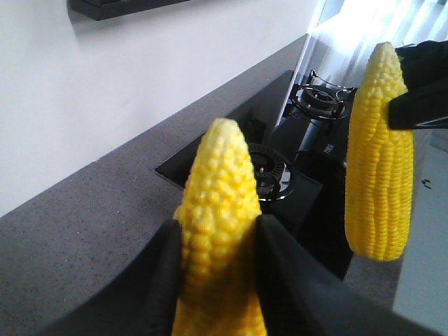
How far is the gas hob at (280, 168) from where the picture was taken?
About 69.3 centimetres.
Is it point (245, 63) or point (294, 251) that's farther from the camera?
Point (245, 63).
Find the depth of point (398, 56).
About 28.5 centimetres.
Estimate depth: point (59, 206).
About 55.9 centimetres.
Along the viewing direction, how far away is point (160, 63)?
About 69.8 centimetres.
which one is more distant point (144, 312) or point (246, 205)
Point (246, 205).
distance the gas hob at (280, 168) and point (398, 56)
About 42.4 centimetres.
